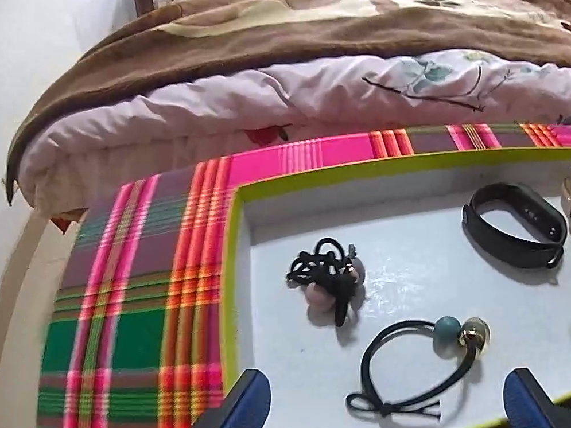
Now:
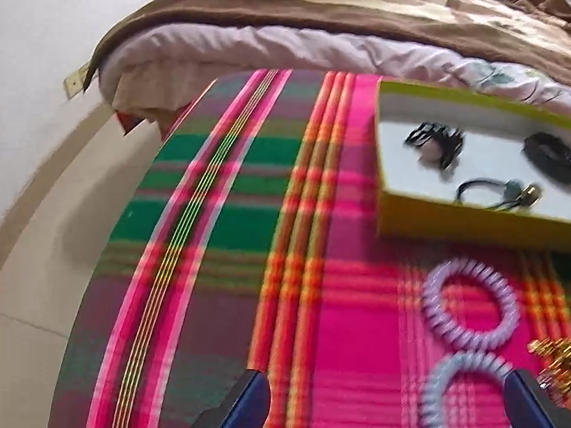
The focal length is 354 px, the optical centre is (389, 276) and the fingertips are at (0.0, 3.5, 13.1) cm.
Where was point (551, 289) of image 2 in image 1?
out of view
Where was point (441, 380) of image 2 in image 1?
out of view
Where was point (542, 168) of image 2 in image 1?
[493, 253]
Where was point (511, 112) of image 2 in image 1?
[445, 167]
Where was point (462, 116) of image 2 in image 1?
[376, 192]
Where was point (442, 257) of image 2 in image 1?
out of view
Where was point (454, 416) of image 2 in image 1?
out of view
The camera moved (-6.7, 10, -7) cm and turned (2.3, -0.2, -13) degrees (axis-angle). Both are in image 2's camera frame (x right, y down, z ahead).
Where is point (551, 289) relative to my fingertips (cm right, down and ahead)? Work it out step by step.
In image 1: out of view, so can't triangulate
Depth by eye ≈ 20.1 cm
Right of the camera ≈ 10.0 cm
Down from the camera ≈ 0.8 cm
Offset = (right, down, depth) − fingertips = (10.0, 0.8, 20.1) − (0.0, 3.5, 13.1) = (10.0, -2.7, 7.0) cm
Between the fingers? no
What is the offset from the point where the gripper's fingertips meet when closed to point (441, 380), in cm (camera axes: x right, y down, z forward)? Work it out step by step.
In image 1: out of view, so can't triangulate
Depth by eye ≈ 15.2 cm
Right of the camera ≈ 2.3 cm
Down from the camera ≈ 4.6 cm
Offset = (right, down, depth) − fingertips = (2.3, 4.6, 15.2) − (0.0, 3.5, 13.1) = (2.3, 1.1, 2.1) cm
Between the fingers? no
